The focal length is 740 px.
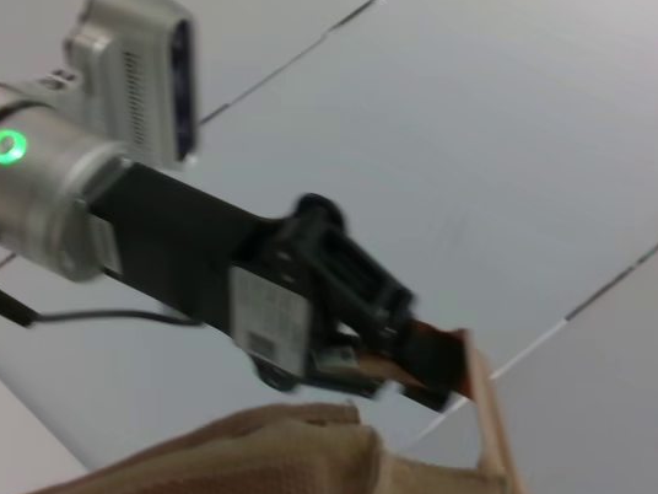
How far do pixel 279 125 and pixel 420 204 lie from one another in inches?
6.46

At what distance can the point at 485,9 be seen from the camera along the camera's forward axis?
0.75 m

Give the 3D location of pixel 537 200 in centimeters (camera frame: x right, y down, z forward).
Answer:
(21.7, -4.8, 77.1)

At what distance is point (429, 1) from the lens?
74.3 cm

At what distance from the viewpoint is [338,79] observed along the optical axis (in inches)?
29.36

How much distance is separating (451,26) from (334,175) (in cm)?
18.9

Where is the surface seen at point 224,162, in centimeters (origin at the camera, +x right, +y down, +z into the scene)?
(-10.4, -8.4, 74.3)

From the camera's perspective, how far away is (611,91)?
0.77 meters

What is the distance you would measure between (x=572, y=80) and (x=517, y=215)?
0.494 feet

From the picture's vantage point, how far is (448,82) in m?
0.76

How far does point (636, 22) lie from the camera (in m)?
0.77

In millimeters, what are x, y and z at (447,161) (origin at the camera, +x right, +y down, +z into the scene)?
(122, -88, 762)

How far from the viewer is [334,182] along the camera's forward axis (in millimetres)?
754

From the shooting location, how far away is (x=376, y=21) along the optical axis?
0.74m

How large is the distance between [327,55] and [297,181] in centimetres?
12.7

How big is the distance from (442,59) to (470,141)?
3.45 inches

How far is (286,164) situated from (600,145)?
0.33 meters

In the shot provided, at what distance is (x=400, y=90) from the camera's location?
0.75 m
